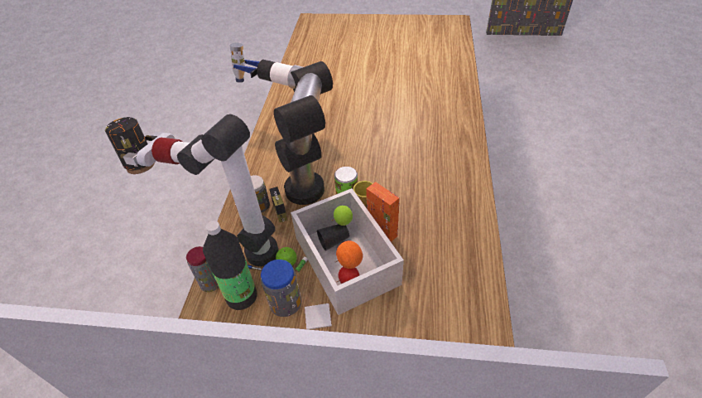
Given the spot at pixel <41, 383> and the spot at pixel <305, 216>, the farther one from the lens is the spot at pixel <41, 383>.
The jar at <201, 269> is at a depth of 1.2 meters.
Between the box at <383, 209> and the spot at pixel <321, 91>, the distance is 0.5 meters.
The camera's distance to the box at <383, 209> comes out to 1.3 meters.
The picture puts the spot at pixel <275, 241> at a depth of 1.4 meters.
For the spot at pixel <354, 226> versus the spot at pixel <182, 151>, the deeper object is the spot at pixel <354, 226>.
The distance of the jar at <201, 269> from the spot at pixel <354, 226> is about 0.5 meters.
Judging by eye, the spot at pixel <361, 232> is 1.4 meters from the camera.
